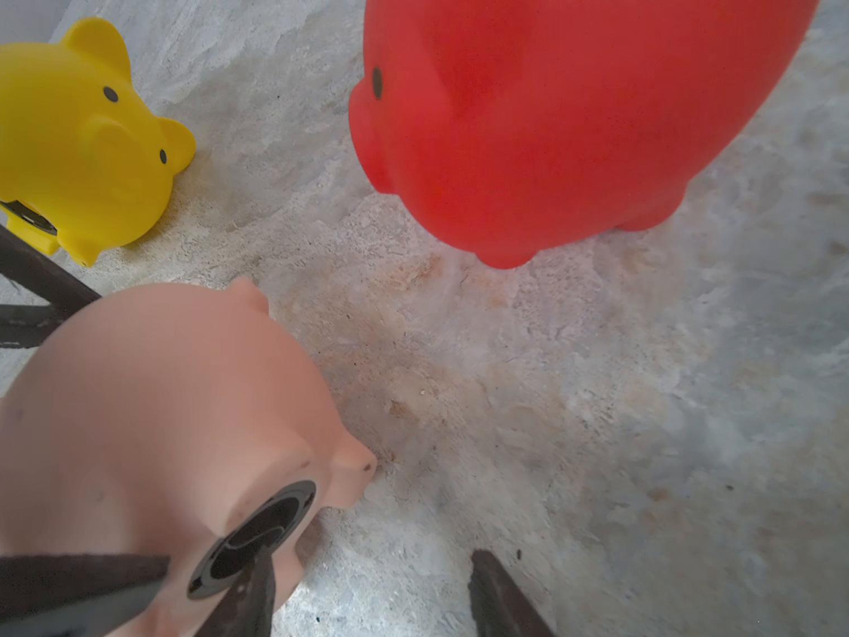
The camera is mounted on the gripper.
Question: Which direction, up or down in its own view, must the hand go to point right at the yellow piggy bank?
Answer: up

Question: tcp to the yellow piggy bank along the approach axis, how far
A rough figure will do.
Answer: 0.16 m

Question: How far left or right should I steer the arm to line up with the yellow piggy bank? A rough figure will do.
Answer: left: 0.17 m

